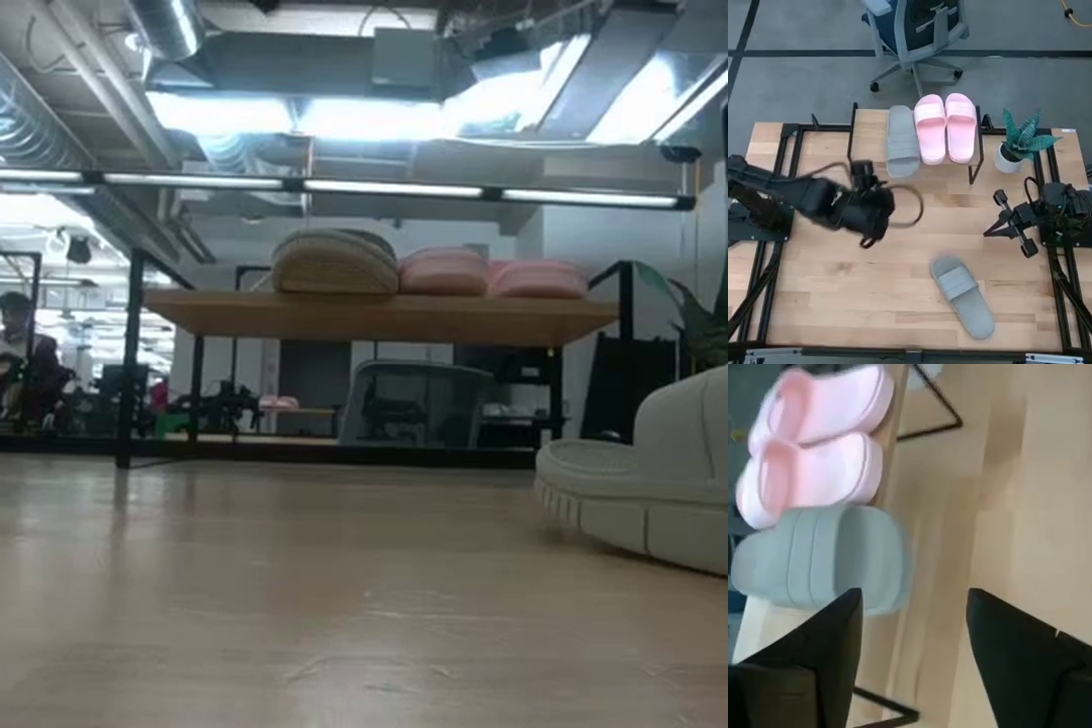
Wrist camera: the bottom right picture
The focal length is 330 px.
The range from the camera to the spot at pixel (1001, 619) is 83 mm.
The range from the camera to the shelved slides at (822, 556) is 276 mm.
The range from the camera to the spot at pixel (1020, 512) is 404 mm.
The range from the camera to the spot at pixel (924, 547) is 464 mm.
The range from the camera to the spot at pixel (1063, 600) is 351 mm.
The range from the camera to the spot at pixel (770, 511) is 368 mm.
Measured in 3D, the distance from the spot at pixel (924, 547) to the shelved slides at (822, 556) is 211 mm.
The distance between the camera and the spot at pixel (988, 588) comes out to 399 mm.
